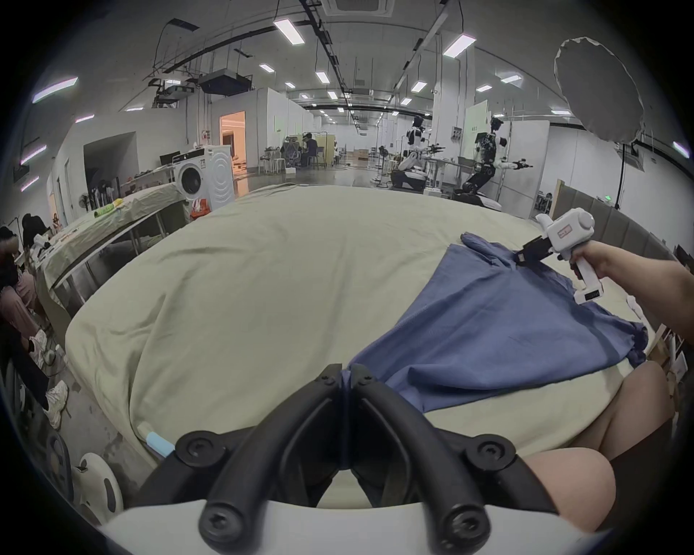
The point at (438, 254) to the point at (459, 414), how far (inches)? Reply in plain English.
12.5 inches
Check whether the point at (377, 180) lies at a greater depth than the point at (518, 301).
Yes
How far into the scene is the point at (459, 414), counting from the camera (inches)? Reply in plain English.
Roughly 5.4 inches from the viewpoint.
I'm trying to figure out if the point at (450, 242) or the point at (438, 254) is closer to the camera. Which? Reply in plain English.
The point at (438, 254) is closest.
